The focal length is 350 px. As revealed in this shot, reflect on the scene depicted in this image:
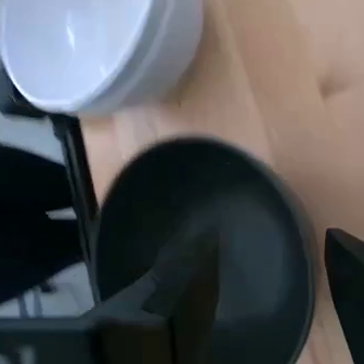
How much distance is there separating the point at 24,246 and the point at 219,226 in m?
0.693

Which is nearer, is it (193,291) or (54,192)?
(193,291)

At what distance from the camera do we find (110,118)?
34.8 centimetres

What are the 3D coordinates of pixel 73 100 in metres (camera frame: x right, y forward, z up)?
(-0.065, 0.231, 0.050)

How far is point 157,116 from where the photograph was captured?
1.019 feet

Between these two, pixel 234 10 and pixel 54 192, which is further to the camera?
pixel 54 192

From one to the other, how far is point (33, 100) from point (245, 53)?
0.148 metres

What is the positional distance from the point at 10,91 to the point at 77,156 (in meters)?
0.080

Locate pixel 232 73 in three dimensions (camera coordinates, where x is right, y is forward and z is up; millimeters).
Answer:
(38, 263, 82)

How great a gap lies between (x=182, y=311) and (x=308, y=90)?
20.2 centimetres

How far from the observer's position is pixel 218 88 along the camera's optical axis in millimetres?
271

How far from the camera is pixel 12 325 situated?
1.47 inches

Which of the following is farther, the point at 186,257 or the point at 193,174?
the point at 193,174

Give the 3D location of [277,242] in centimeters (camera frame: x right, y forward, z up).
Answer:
(6.5, 23.1, -4.1)

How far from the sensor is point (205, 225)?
26.0 centimetres

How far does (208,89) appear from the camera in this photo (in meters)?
0.277

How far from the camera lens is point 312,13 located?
223mm

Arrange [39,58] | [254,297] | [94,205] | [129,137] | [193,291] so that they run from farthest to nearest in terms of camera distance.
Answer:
[94,205] > [129,137] > [39,58] > [254,297] > [193,291]

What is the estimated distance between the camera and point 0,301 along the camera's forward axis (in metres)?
0.827

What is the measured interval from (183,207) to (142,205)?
0.029 m

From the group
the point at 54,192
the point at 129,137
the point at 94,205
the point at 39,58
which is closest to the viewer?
the point at 39,58

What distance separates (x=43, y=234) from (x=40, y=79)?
67.6cm

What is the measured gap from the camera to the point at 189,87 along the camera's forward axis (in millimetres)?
289
